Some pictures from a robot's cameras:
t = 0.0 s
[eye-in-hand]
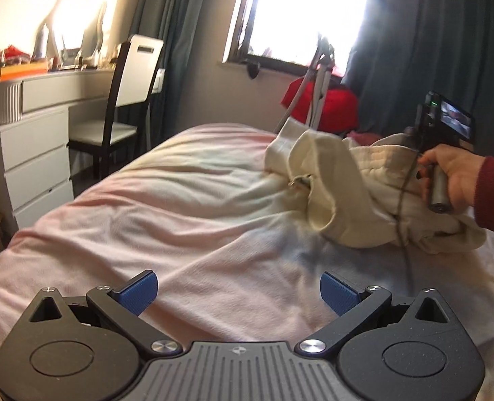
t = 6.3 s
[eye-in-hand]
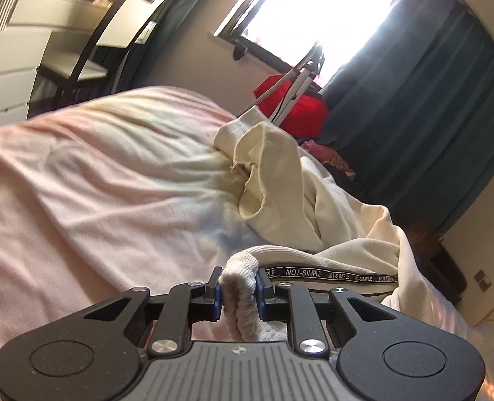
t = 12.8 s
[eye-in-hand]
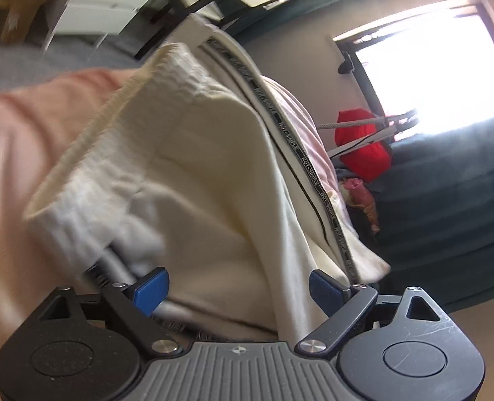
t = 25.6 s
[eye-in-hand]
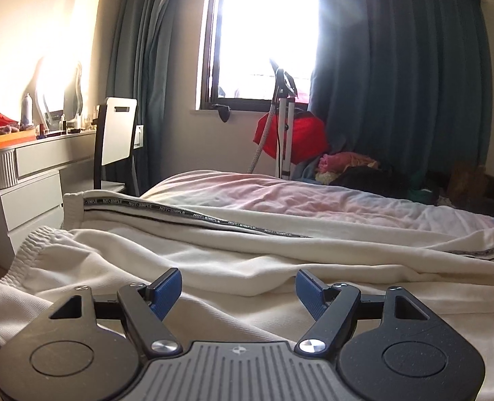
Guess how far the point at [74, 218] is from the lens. 0.372 metres
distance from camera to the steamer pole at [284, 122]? 1.149 metres
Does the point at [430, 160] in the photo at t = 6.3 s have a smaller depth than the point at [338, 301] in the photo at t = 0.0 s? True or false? false
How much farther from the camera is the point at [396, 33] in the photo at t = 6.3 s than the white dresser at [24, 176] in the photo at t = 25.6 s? 0.437 metres
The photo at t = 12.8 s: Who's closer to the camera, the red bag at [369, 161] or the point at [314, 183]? the point at [314, 183]
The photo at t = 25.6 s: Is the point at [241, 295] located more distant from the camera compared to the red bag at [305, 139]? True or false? false
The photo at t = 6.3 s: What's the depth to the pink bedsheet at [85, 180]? 0.197 metres
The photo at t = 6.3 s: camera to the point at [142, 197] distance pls 0.226 metres
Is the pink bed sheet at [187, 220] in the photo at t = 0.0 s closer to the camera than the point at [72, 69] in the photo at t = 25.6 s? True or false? true
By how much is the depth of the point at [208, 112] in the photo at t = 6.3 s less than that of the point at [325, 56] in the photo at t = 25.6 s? 0.949 metres
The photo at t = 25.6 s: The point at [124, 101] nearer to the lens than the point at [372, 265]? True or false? false
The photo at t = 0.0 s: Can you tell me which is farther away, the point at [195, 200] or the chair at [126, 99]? the chair at [126, 99]
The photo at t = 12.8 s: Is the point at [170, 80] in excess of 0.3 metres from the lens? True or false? false
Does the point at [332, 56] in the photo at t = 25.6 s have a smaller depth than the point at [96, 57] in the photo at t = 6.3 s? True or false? false
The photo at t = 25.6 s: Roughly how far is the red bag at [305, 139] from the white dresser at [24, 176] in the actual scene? 1.397 metres
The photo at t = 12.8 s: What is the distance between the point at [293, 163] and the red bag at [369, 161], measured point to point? 1.130 metres
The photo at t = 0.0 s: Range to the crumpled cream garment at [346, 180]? 0.303 metres
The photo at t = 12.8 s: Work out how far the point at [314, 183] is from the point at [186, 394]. 0.307 metres
